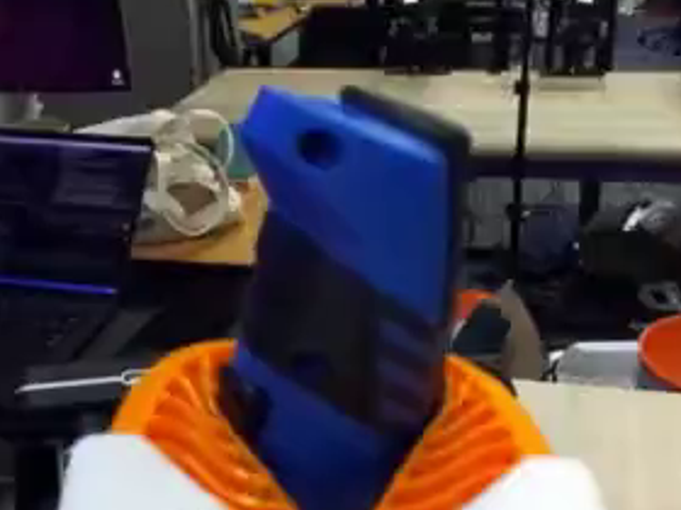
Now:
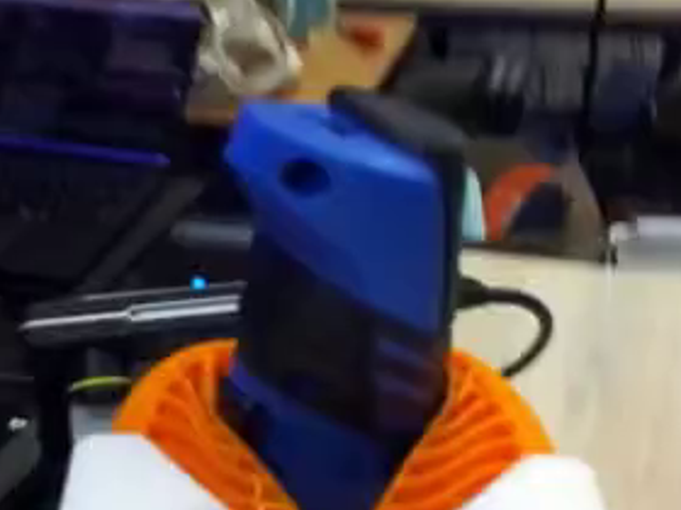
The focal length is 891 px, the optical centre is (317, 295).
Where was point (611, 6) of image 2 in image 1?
[529, 145]
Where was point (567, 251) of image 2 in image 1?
[512, 370]
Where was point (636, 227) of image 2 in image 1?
[573, 350]
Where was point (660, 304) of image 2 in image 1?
[603, 415]
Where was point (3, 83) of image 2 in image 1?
out of view
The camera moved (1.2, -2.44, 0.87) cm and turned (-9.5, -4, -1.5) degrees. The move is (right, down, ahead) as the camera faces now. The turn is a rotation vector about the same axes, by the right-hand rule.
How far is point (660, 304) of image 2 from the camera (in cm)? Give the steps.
Match in image 1: (603, 415)
Lens distortion: small
With the camera's turn undone = (603, 415) rotated by (9.5, 4, 1.5) degrees = (669, 276)
Disparity in y = 276 - 304 = -28 px
Pixels from centre = 276 - 295 = -19 px
Depth = (focal length * move down - pixels from centre * move ahead) / disparity = (891 * (-2.44) - (-19) * 0.87) / (-28) = (-2174.04 - (-16.53)) / (-28) = -2157.51 / (-28) = 77.1 cm
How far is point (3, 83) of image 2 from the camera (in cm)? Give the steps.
Match in image 1: out of view, so can't triangulate
Depth by eye ≈ 100.8 cm
